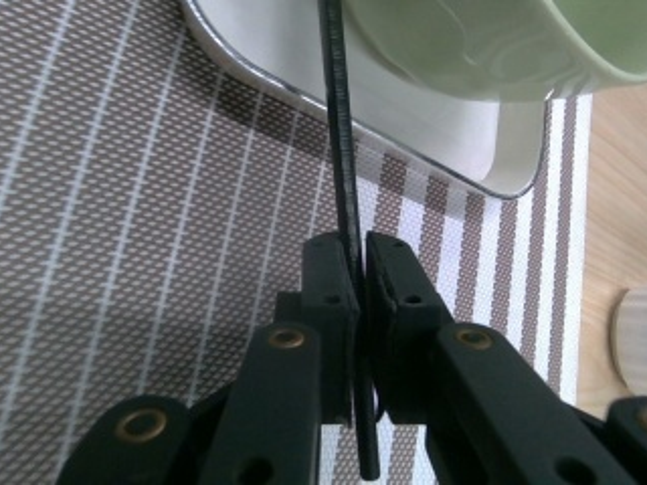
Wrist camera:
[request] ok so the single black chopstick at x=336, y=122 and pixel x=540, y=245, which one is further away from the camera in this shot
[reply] Pixel x=540, y=245
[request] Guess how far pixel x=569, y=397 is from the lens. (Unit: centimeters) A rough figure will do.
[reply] Roughly 21 cm
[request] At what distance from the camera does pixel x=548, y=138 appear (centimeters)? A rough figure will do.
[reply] Roughly 22 cm
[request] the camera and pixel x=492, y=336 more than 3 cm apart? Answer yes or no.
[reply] Yes
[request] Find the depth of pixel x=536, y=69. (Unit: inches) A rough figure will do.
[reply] Roughly 4 in
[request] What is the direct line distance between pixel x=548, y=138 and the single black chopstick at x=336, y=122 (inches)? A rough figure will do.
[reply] Roughly 7 in
